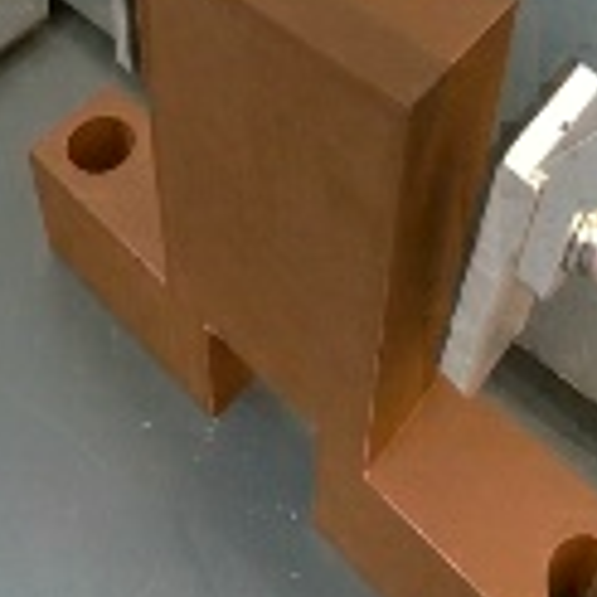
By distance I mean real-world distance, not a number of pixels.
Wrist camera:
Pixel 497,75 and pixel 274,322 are six centimetres apart.
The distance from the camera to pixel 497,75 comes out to thirteen centimetres.
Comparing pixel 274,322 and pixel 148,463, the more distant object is pixel 148,463.
